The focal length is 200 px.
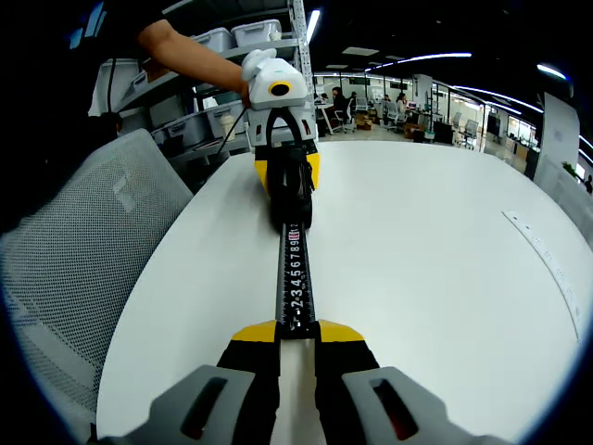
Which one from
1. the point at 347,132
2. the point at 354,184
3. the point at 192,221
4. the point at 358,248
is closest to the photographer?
the point at 358,248

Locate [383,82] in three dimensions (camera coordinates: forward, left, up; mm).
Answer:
(4341, -2547, 4510)

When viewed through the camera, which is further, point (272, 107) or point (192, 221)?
point (192, 221)

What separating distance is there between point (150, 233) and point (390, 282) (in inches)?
13.37

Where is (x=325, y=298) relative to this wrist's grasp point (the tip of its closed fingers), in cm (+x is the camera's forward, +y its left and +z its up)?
(2.7, -1.7, 0.5)

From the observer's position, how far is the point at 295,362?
0.367 feet

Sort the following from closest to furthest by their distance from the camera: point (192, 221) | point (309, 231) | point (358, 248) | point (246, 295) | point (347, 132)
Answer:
point (246, 295), point (358, 248), point (309, 231), point (192, 221), point (347, 132)

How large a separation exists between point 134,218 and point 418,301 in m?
0.376

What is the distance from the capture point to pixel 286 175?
0.198 m

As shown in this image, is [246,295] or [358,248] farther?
[358,248]

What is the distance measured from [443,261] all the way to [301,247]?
149mm

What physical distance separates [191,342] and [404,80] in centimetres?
701.3

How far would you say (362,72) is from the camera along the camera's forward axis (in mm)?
4360

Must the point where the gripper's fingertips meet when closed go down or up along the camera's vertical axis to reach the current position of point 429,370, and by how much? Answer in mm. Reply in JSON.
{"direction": "down", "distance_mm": 37}

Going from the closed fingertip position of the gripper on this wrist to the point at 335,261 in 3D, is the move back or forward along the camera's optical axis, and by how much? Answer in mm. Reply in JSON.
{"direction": "forward", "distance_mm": 58}

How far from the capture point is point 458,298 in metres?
0.126

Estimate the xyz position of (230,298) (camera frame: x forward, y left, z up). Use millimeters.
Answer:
(160, 62, -61)

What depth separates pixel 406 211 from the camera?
0.237 m

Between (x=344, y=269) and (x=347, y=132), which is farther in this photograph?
(x=347, y=132)

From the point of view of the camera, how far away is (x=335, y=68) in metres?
4.371

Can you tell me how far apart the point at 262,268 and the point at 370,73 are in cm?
671.7

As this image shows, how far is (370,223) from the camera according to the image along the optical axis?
224 mm

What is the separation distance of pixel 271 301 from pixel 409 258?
0.138m

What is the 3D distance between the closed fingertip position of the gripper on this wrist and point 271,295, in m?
0.045

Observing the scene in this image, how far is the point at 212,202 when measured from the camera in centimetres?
31.4

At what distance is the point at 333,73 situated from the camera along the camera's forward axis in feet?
14.816

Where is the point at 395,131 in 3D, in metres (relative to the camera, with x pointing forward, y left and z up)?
(4.126, -2.430, 2.504)
